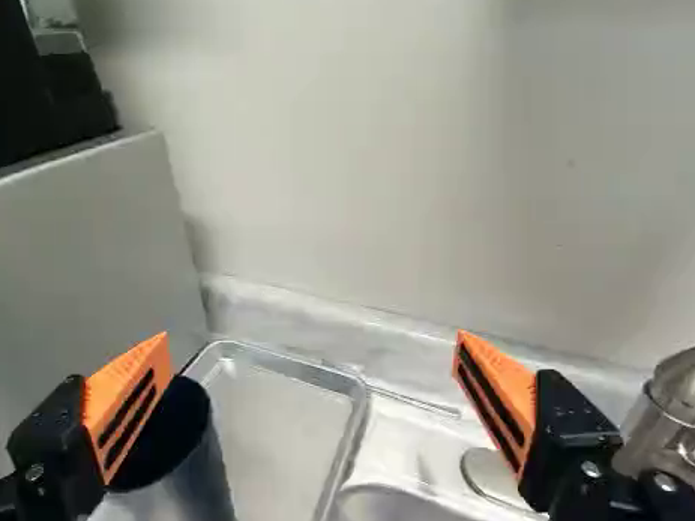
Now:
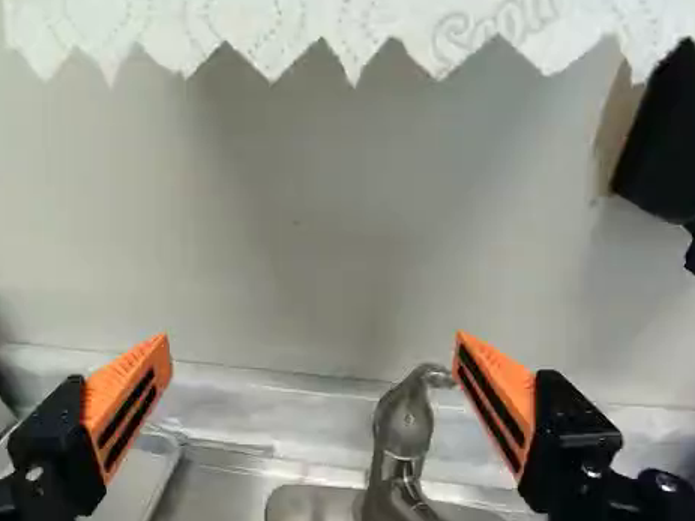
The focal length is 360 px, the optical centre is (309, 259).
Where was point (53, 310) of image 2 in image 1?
[262, 245]
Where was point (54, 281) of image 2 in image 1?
[273, 217]
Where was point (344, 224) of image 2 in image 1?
[625, 171]
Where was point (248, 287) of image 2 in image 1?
[478, 236]
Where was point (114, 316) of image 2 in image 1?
[320, 256]
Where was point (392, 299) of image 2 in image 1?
[653, 263]
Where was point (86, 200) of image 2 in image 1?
[335, 135]
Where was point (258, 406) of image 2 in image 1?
[452, 365]
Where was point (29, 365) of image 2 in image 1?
[228, 295]
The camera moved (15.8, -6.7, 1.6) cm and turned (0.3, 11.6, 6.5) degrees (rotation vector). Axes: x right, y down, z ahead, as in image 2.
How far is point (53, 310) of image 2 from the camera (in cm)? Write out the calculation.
Same point in image 1: (262, 245)
Lens distortion: small
Corrected for the turn = (262, 245) rotated by (-0.3, -11.6, -6.5) degrees = (184, 256)
Shift in x = 184 - 53 = 131 px
Pixels from centre = 184 - 309 = -125 px
Depth = (focal length · move right - pixels from centre · move ahead) / shift = (360 · 15.8 - (-125) · 1.6) / 131 = (5688 - (-200)) / 131 = 5888 / 131 = 44.9 cm
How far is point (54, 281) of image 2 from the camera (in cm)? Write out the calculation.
Same point in image 1: (273, 217)
Lens distortion: small
Corrected for the turn = (273, 217) rotated by (-0.3, -11.6, -6.5) degrees = (192, 226)
Shift in x = 192 - 54 = 138 px
Pixels from centre = 192 - 309 = -117 px
Depth = (focal length · move right - pixels from centre · move ahead) / shift = (360 · 15.8 - (-117) · 1.6) / 138 = (5688 - (-187.2)) / 138 = 5875.2 / 138 = 42.6 cm
